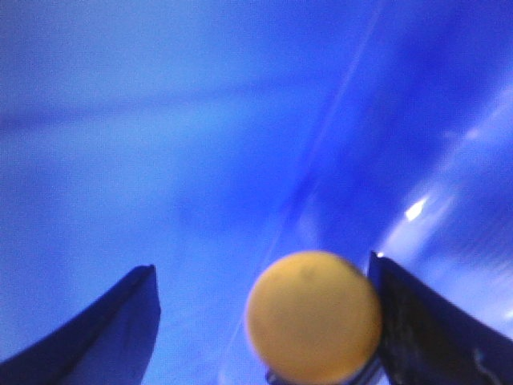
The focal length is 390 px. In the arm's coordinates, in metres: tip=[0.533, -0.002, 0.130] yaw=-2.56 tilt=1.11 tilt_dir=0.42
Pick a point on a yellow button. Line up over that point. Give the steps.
Yellow button: at (312, 316)
Where the gripper would land: (264, 291)
Gap right in the picture ~ 0.019 m
Gap up in the picture ~ 0.001 m
Picture right, in the arm's axes = (cos(yaw), sin(yaw)) = (cos(-2.56), sin(-2.56)) = (-0.836, -0.549)
Picture up, in the arm's axes = (-sin(yaw), cos(yaw)) = (0.549, -0.836)
Move = gap right * picture right + gap up * picture up = 0.019 * (-0.836, -0.549) + 0.001 * (0.549, -0.836) = (-0.015, -0.011) m
Goal = tip + move = (0.533, -0.002) + (-0.015, -0.011) = (0.518, -0.013) m
Length of the move = sqrt((-0.015)**2 + (-0.011)**2) = 0.019 m
Already lined up (within 0.02 m)? 0.019 < 0.02, so yes
